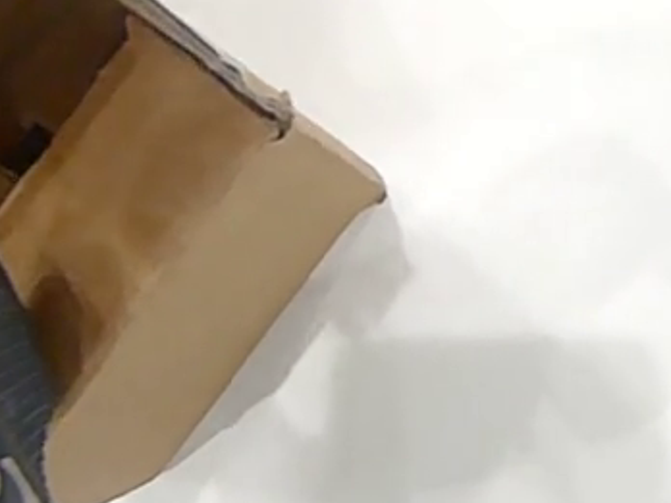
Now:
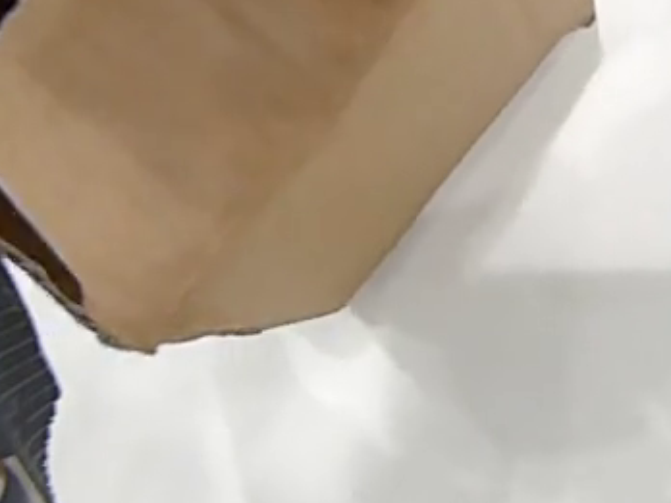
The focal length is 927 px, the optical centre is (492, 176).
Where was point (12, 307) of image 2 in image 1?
on the gripper
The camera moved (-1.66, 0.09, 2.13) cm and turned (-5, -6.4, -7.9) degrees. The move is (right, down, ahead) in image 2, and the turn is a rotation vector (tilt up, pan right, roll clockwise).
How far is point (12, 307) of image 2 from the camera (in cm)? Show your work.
Same point in image 1: it moves with the camera, so can't triangulate
Estimated depth ≈ 11.3 cm
